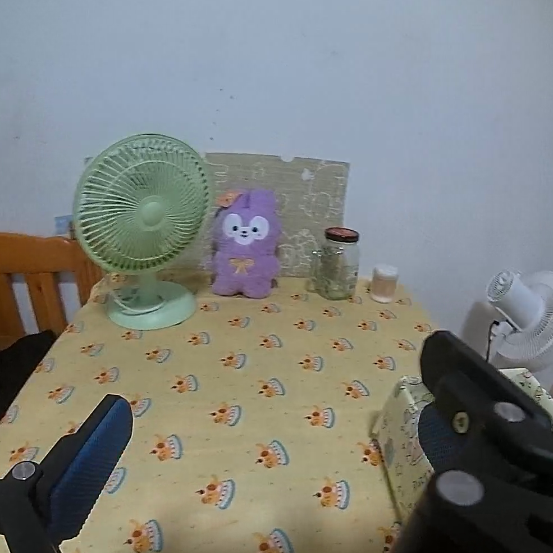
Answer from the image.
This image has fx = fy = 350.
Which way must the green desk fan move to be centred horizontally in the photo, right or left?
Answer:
right
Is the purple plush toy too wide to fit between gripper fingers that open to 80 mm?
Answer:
yes
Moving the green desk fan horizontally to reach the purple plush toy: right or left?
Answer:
right
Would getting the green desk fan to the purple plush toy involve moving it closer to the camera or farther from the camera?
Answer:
farther
